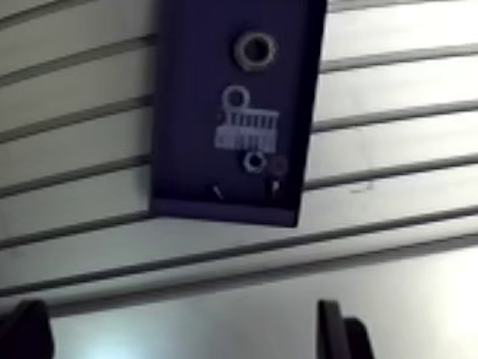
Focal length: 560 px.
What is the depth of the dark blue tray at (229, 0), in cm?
45.0
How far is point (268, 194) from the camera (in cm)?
47.2
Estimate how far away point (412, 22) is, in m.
0.428
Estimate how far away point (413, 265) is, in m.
0.513
